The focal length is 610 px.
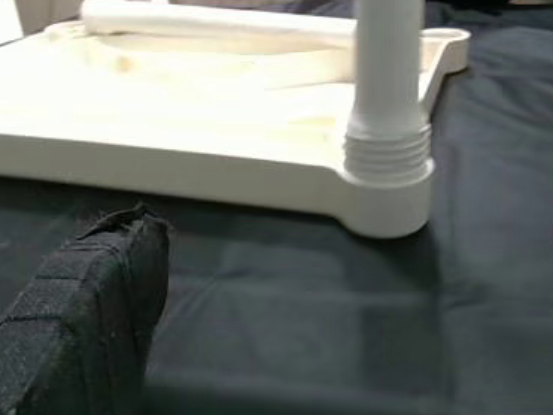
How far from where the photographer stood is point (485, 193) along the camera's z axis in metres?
0.384

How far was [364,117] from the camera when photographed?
1.071 ft

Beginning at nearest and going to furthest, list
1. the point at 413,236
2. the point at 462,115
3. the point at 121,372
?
the point at 121,372
the point at 413,236
the point at 462,115

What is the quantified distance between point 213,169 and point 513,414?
22.3 cm

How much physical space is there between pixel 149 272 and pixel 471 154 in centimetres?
38.0

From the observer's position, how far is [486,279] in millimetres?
304

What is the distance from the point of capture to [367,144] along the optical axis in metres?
0.327

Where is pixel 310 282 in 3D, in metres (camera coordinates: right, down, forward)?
(0.018, 0.038, 0.312)

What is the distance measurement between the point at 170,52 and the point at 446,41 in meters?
0.292

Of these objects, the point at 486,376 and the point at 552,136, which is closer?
the point at 486,376

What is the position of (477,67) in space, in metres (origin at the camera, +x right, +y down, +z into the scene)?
(0.213, -0.147, 0.622)

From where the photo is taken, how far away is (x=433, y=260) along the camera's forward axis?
1.056 ft

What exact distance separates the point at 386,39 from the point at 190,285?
16.1cm

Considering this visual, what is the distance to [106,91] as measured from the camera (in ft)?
1.831

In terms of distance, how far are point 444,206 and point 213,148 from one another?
150 millimetres

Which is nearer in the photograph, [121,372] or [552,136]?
[121,372]

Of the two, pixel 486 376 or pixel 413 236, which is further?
pixel 413 236

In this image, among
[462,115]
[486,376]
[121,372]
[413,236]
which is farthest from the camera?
[462,115]

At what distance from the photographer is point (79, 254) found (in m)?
0.086

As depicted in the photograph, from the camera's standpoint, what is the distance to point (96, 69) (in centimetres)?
67.3

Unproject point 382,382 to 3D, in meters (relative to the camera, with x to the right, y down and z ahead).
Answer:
(0.043, 0.071, 0.248)

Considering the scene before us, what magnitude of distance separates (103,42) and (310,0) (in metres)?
0.394

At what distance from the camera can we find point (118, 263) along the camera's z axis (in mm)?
86
